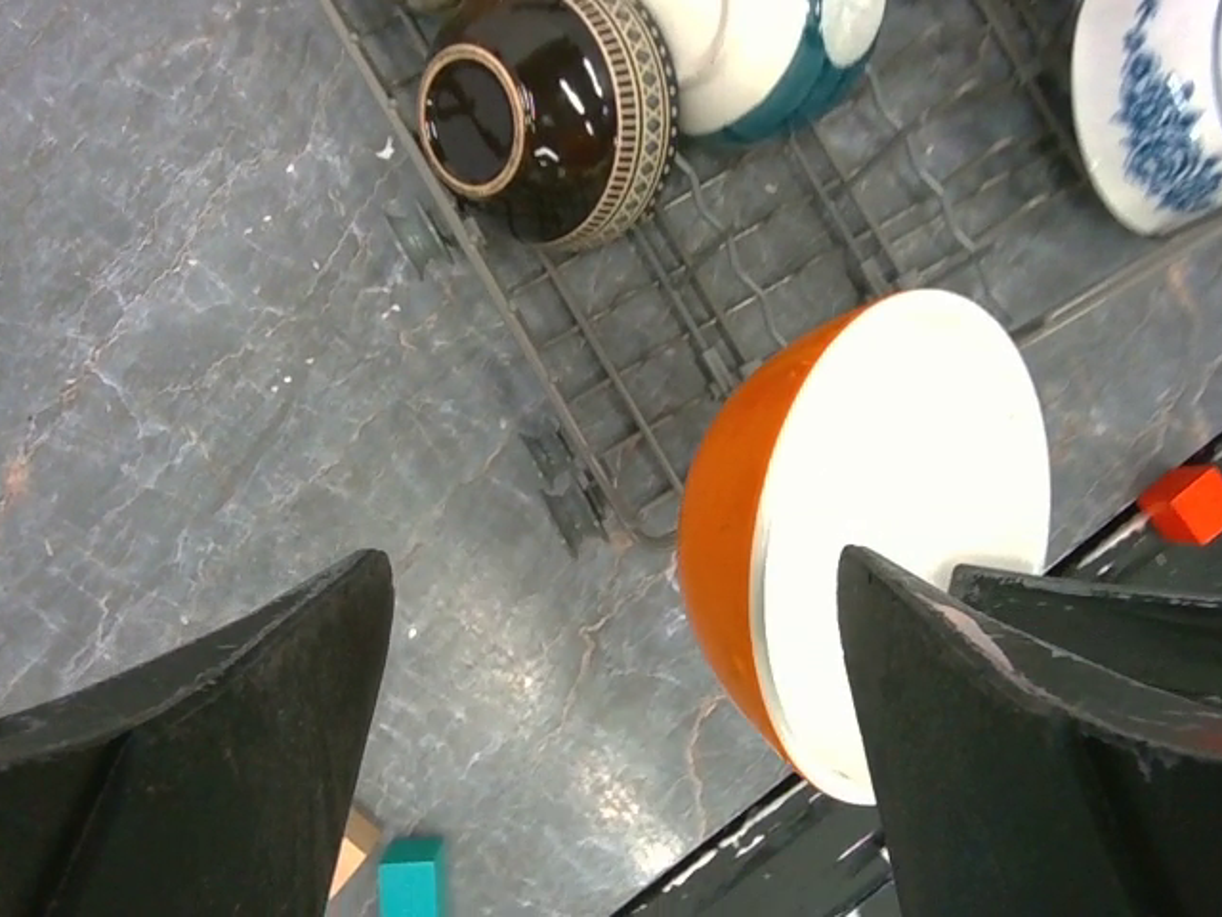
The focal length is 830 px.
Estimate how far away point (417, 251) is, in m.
0.390
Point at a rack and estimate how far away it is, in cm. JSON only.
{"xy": [927, 191], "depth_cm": 39.4}
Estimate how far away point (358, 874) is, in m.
0.377
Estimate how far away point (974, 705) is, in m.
0.090
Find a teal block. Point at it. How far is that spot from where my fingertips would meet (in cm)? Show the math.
Where the fingertips would meet: pixel (611, 564), depth ≈ 14.9 cm
Teal block: pixel (409, 864), depth ≈ 35.6 cm
Ahead = object depth - fingertip depth = 35.6 - 14.9 = 20.7 cm
Right of the fingertips ≈ -9.0 cm
Down from the fingertips ≈ 15.6 cm
Distance = sqrt(ahead^2 + right^2 + down^2) = sqrt(20.7^2 + (-9.0)^2 + 15.6^2) = 27.4 cm
